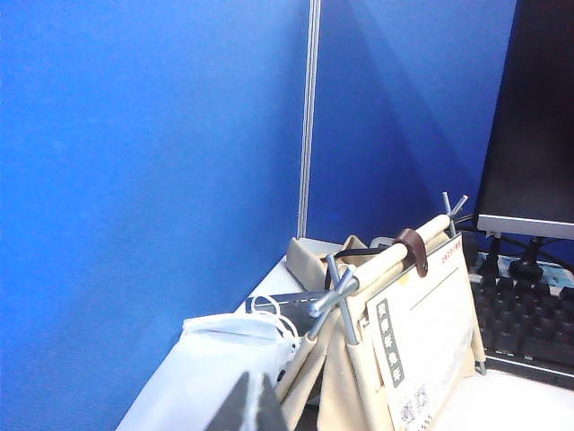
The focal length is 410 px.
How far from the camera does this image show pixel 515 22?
34.9 cm

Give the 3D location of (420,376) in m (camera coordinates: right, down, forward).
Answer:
(0.092, 0.117, 0.300)

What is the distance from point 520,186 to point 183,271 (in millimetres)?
321

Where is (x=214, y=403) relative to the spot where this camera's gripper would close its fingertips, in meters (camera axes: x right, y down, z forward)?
(-0.049, 0.098, 0.202)

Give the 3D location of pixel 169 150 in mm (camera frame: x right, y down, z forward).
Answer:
(-96, -51, 314)

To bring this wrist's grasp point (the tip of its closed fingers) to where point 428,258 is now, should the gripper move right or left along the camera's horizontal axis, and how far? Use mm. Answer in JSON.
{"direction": "right", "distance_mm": 115}

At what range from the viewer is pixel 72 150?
0.227 m

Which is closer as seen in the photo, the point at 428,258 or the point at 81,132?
the point at 81,132

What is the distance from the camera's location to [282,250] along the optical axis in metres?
0.626

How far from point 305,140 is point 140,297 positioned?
0.400m

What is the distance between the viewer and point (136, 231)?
0.949 ft

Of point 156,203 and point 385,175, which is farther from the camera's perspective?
point 385,175

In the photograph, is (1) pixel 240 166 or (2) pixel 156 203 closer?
(2) pixel 156 203

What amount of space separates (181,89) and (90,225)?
0.130 meters

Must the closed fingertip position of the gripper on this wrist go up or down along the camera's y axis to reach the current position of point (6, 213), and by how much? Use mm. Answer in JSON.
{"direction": "up", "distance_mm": 40}

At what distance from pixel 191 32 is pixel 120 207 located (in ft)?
0.491

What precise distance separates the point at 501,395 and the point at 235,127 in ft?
1.174

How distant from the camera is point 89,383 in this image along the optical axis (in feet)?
0.872

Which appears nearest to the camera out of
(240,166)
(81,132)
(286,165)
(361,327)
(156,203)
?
(81,132)

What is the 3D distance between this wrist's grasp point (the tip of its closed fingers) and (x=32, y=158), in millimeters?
177

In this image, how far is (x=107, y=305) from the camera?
27.1 centimetres

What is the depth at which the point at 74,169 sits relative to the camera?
231mm

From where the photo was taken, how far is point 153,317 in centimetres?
32.5

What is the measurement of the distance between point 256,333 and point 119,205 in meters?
0.164

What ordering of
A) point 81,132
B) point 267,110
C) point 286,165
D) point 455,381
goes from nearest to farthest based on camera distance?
point 81,132
point 455,381
point 267,110
point 286,165

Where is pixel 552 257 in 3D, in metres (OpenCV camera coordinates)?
(0.353, 0.055, 0.560)

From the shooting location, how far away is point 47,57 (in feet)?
0.671
